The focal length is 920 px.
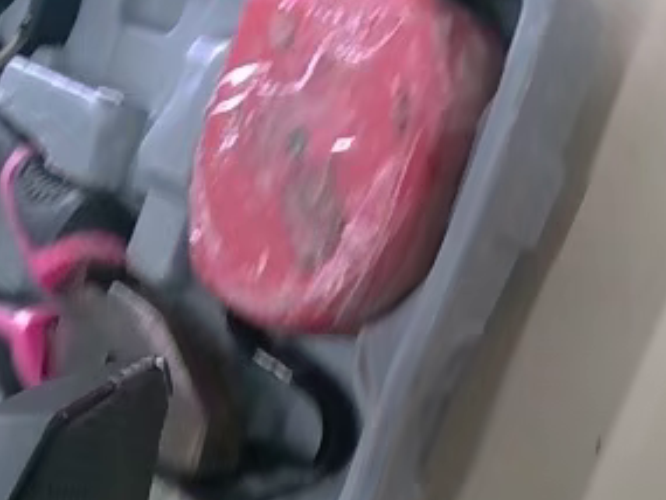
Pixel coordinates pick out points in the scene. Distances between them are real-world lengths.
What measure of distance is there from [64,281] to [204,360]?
4.4 centimetres

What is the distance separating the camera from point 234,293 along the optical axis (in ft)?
0.471

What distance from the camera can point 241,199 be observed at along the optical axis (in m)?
0.149

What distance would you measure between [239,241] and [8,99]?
101 millimetres

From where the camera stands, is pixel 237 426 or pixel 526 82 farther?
pixel 237 426

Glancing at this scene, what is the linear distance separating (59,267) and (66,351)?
0.017 meters

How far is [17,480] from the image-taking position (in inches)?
2.64

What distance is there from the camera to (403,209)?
0.400 ft

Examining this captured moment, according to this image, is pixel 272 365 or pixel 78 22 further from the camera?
pixel 78 22

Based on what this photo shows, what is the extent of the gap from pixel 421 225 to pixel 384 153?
0.013m

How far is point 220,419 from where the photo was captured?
14.9 cm

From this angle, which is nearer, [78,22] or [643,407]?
[643,407]

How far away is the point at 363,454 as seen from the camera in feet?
0.400

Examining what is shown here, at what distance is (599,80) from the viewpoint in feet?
0.406

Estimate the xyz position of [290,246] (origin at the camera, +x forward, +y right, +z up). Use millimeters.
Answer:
(138, -6, 0)

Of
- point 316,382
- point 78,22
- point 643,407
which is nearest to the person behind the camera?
point 643,407

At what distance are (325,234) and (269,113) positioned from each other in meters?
0.026

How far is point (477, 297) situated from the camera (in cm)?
12.1

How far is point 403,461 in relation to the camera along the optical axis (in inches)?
4.81

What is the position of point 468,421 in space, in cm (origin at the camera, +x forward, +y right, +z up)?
(12.9, 1.9, -2.4)

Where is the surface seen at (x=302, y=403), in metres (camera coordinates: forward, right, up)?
(0.145, -0.005, -0.024)

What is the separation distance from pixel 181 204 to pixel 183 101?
20mm

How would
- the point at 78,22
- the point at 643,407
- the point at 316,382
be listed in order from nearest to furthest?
the point at 643,407, the point at 316,382, the point at 78,22
